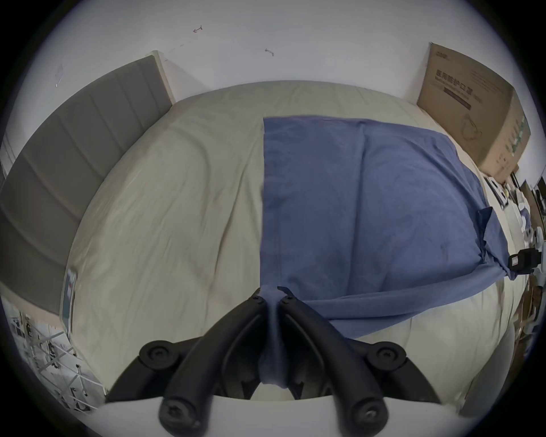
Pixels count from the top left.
### Of the point at (x=401, y=152) and the point at (x=229, y=244), which is a longer way from the camera?
point at (x=401, y=152)

### Of the point at (x=308, y=156) and the point at (x=329, y=197), which is a longer way from the camera?
point at (x=308, y=156)

### Of the point at (x=411, y=265) and the point at (x=313, y=146), which is a longer way from the camera?
point at (x=313, y=146)

### Is the point at (x=206, y=315) more distant from the camera than 200 mm? Reply YES or NO.
NO

